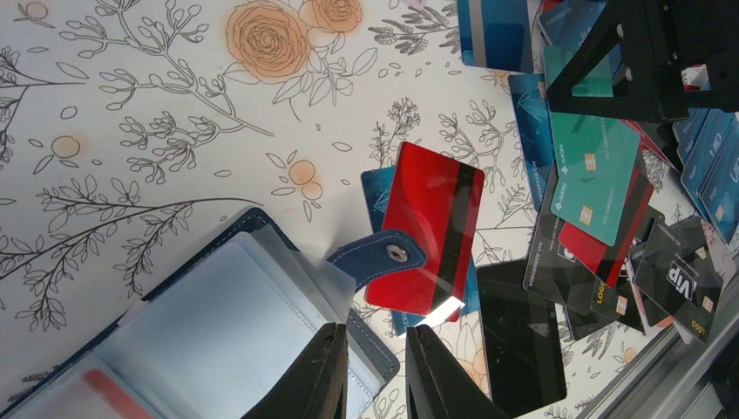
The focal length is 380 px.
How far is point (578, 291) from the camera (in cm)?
23.1
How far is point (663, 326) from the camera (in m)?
0.255
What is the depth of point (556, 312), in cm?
22.4
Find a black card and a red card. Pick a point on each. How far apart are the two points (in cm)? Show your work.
Black card: at (519, 316), depth ~ 21.5 cm
Red card: at (437, 183), depth ~ 20.4 cm
Gap across the image ~ 9.0 cm
Depth gap = 21.5 - 20.4 = 1.1 cm
Straight-line distance = sqrt(gap across the image**2 + depth gap**2) = sqrt(9.0**2 + 1.1**2) = 9.1 cm
